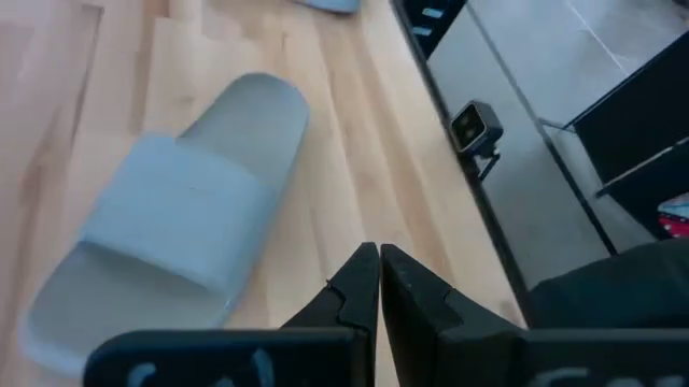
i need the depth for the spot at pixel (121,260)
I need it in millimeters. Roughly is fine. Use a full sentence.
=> Along the camera's viewing axis, the spot at pixel (121,260) is 237 millimeters out.
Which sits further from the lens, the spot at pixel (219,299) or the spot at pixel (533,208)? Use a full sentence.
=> Seen from the camera, of the spot at pixel (533,208) and the spot at pixel (219,299) the further one is the spot at pixel (533,208).
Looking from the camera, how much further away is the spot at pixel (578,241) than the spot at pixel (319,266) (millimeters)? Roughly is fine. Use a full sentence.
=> The spot at pixel (578,241) is more remote from the camera than the spot at pixel (319,266) by 1483 millimeters.
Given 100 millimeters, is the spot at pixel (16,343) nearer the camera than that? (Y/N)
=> N.
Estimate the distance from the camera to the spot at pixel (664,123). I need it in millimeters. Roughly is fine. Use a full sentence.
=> Along the camera's viewing axis, the spot at pixel (664,123) is 1721 millimeters out.
